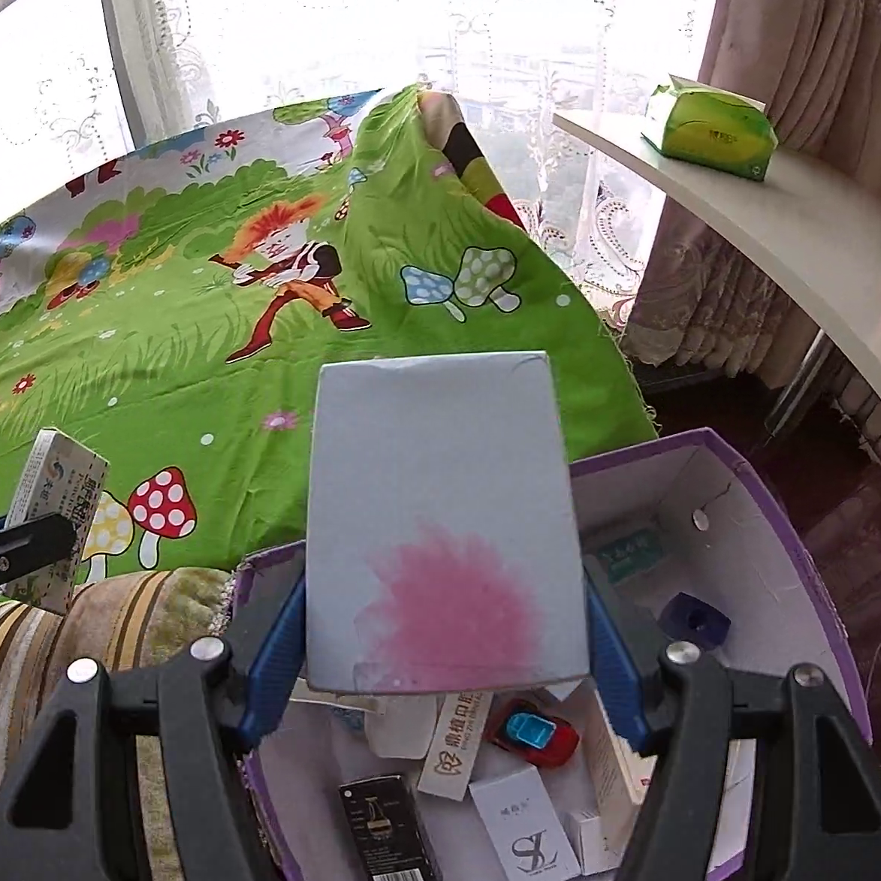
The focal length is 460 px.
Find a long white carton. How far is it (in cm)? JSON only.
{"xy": [454, 742], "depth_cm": 24.4}
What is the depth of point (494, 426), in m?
0.118
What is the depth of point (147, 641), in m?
0.161
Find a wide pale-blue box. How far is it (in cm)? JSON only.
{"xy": [441, 525], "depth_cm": 10.7}
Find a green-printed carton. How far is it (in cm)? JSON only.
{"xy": [628, 547], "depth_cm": 33.0}
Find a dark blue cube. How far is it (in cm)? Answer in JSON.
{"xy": [697, 620], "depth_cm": 28.2}
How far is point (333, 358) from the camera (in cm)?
32.6
